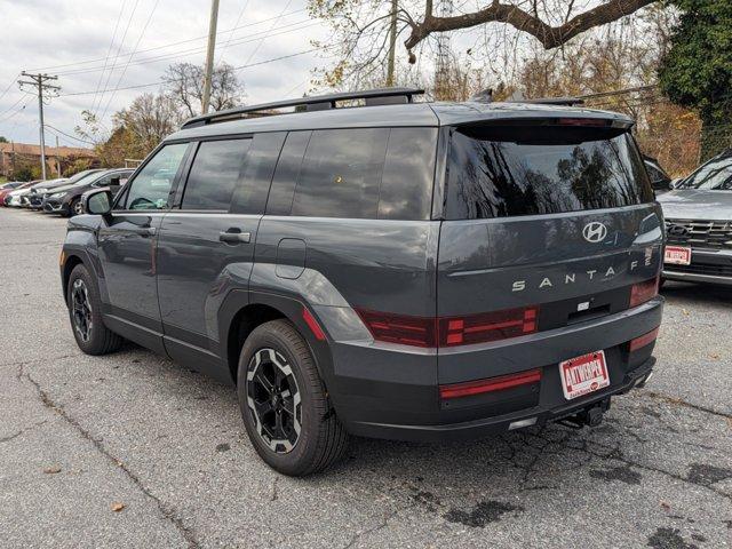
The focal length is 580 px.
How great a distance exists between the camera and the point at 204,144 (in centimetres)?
365

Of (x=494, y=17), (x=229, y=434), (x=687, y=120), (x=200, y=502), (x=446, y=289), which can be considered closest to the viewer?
(x=446, y=289)

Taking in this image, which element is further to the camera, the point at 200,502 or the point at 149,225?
the point at 149,225

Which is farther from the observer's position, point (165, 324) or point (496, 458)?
point (165, 324)

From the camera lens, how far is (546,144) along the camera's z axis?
2.62 meters

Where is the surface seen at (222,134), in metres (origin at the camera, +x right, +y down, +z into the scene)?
(-0.87, -0.85, 3.53)

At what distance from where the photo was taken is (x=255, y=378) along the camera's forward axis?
9.90 ft

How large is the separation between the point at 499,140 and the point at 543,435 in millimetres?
1813

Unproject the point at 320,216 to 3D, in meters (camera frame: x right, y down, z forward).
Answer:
(-0.21, -0.27, 2.72)

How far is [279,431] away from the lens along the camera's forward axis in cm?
293

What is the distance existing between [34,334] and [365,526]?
174 inches

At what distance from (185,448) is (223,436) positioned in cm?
23

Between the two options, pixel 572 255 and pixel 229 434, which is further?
pixel 229 434

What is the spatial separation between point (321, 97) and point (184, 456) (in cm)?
206

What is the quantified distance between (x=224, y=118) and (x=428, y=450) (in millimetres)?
2493

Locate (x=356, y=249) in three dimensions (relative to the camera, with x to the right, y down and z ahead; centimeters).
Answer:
(-4, -10, 248)

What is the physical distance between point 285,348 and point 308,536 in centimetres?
83

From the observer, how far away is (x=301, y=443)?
2768 mm

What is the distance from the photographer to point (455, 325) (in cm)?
228

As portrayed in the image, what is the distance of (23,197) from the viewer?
82.5 feet

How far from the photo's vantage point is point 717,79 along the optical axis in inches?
527

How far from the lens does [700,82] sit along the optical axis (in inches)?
534

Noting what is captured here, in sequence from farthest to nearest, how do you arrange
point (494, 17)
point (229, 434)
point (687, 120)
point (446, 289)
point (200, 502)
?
point (687, 120) > point (494, 17) > point (229, 434) > point (200, 502) > point (446, 289)
